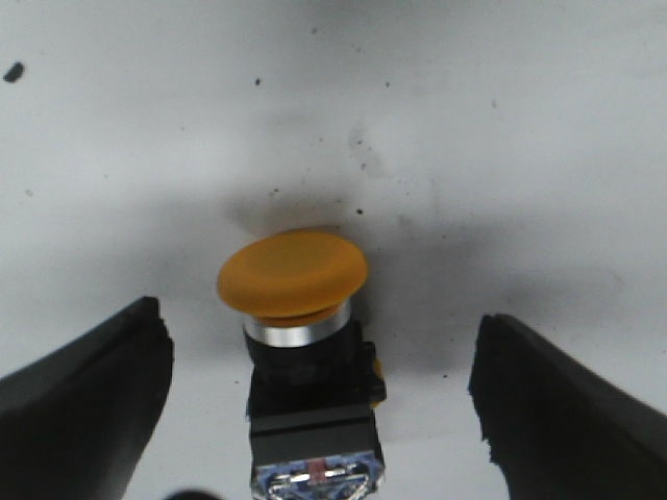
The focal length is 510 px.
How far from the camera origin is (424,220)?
0.149 meters

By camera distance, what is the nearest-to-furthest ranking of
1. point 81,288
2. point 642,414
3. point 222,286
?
point 642,414, point 222,286, point 81,288

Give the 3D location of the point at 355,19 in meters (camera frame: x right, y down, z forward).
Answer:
(0.006, -0.053, 0.132)

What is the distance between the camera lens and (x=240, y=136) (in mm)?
138

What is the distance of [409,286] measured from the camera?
15.5cm

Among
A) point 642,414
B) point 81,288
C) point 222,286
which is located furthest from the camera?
point 81,288

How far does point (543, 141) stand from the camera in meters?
0.144

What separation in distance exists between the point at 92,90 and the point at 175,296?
6.0cm

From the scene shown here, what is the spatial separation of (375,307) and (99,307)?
81 mm

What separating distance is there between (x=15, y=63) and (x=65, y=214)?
0.131ft

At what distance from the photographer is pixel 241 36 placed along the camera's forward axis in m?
0.131

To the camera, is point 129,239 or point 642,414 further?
point 129,239

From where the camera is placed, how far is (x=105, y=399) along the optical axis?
0.283ft

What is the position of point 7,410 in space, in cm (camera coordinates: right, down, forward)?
(-4.3, 2.4, 6.8)

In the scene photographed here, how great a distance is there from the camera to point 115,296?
0.149 meters

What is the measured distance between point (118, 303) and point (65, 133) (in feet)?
0.163

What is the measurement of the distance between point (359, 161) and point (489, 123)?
37mm

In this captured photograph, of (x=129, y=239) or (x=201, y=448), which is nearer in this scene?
(x=129, y=239)

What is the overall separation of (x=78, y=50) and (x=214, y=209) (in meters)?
0.052

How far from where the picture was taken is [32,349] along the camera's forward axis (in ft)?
0.499

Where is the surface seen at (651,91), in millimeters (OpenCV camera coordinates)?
(88, -37, 142)

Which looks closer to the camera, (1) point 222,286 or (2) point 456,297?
(1) point 222,286

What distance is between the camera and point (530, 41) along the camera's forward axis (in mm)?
136
